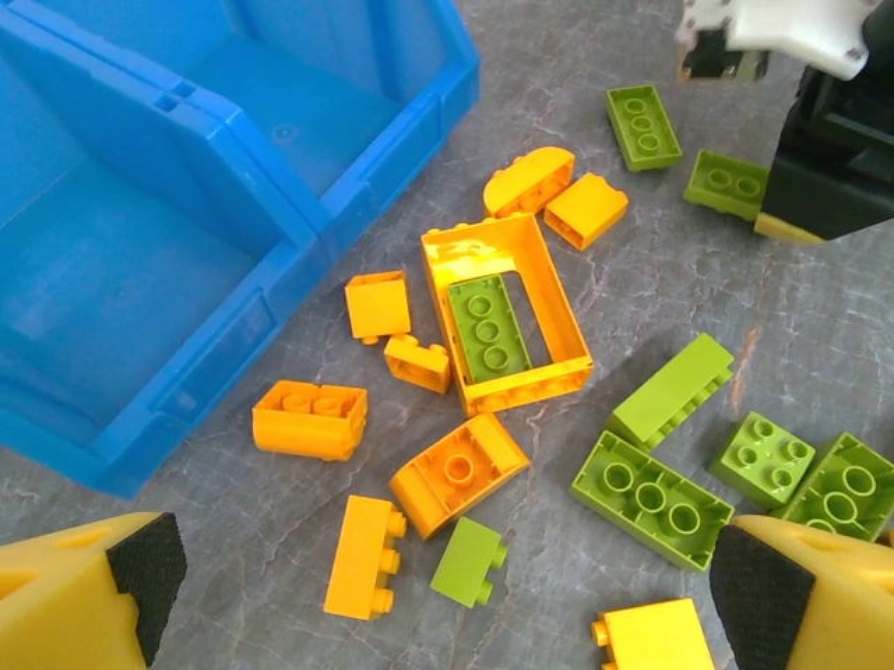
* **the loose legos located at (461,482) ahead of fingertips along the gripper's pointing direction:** 0.128 metres.
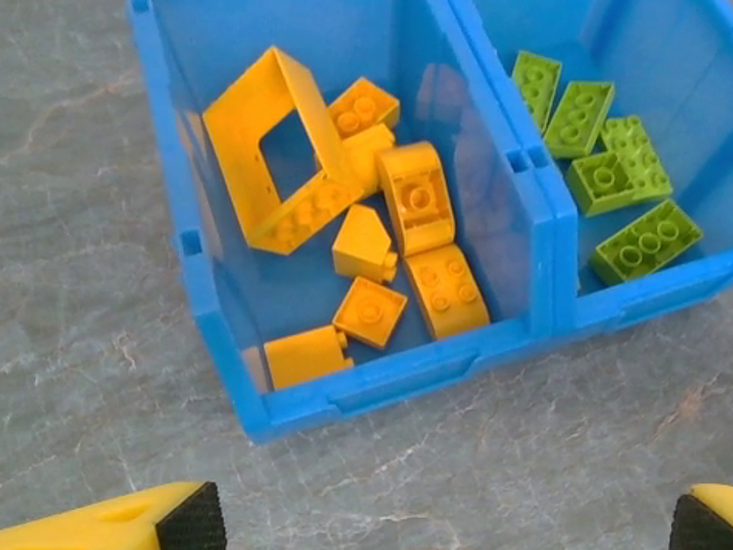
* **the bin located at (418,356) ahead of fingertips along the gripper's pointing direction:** 0.176 metres.
